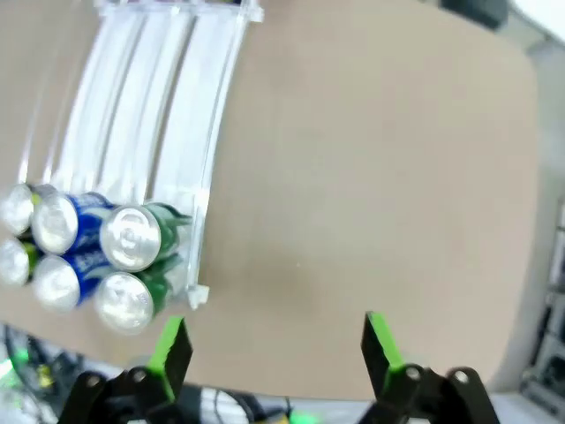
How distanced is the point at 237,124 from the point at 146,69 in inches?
5.70

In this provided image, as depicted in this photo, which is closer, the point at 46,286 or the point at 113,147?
the point at 46,286

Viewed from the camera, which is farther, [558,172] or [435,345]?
[558,172]

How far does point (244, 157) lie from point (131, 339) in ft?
0.919

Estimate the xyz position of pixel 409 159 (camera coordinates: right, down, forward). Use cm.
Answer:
(16.0, -7.8, 38.5)

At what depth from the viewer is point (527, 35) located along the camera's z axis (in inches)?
50.77

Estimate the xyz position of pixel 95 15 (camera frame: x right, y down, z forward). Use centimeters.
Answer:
(-28.0, -30.6, 34.9)

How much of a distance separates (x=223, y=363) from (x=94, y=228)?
0.236 m

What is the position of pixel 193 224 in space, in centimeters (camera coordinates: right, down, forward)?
(-10.4, 0.5, 36.3)

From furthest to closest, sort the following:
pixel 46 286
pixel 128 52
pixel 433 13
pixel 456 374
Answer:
pixel 433 13, pixel 128 52, pixel 46 286, pixel 456 374

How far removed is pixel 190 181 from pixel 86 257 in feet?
0.491

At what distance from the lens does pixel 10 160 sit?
352mm

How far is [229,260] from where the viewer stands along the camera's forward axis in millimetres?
377

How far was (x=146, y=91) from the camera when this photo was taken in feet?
1.165

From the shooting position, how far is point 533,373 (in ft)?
4.434

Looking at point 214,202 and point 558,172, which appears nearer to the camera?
point 214,202

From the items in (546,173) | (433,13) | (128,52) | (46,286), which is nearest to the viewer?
(46,286)

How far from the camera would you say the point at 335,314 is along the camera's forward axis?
1.273 feet

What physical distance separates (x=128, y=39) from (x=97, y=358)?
0.443 m

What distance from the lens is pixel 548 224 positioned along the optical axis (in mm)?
1383

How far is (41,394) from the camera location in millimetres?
480

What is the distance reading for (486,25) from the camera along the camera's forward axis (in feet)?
3.054

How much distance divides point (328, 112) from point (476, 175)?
226 millimetres
